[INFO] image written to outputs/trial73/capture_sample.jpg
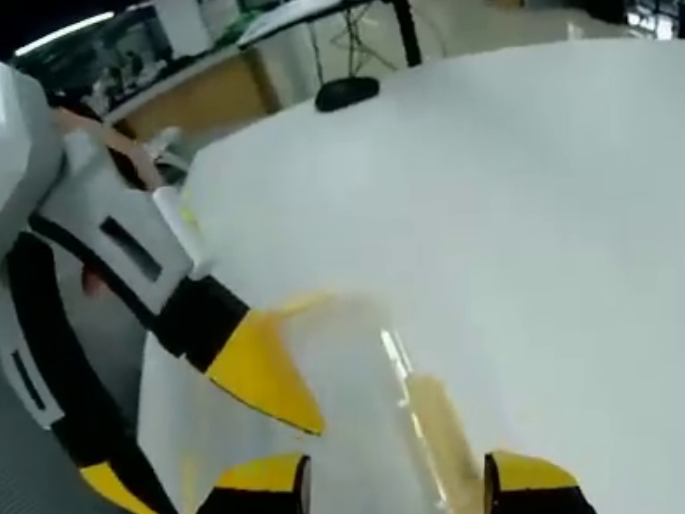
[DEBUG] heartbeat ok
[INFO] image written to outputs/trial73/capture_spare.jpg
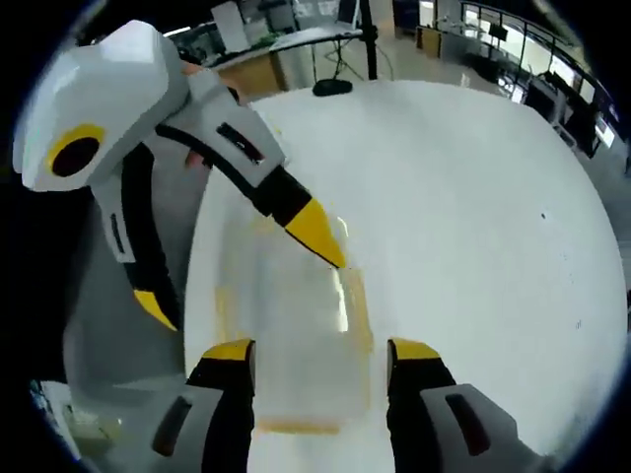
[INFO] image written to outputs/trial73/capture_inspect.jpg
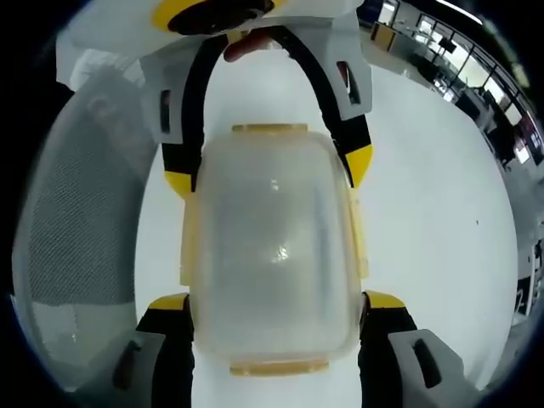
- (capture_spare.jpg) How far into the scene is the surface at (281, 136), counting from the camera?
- Approximately 35.8 centimeters.
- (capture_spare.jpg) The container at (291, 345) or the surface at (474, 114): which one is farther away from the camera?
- The surface at (474, 114).
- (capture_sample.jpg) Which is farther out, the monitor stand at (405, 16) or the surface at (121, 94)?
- The surface at (121, 94).
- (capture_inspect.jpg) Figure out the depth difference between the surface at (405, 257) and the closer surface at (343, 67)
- Approximately 11.2 centimeters.
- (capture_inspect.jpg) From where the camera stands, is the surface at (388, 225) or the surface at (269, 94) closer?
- The surface at (388, 225).
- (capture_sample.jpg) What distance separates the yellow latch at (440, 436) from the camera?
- Approximately 18.0 centimeters.
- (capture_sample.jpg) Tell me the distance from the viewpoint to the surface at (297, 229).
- Approximately 34.2 centimeters.
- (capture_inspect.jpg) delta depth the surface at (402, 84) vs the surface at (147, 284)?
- Approximately 17.3 centimeters.
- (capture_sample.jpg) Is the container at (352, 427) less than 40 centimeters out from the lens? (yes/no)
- Yes.
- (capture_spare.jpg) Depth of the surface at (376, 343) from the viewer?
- Approximately 19.0 centimeters.
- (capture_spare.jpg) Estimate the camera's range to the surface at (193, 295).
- Approximately 24.4 centimeters.
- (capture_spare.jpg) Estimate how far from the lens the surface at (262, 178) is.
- Approximately 9.2 centimeters.
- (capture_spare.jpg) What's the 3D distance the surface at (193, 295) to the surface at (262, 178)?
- Approximately 23.4 centimeters.
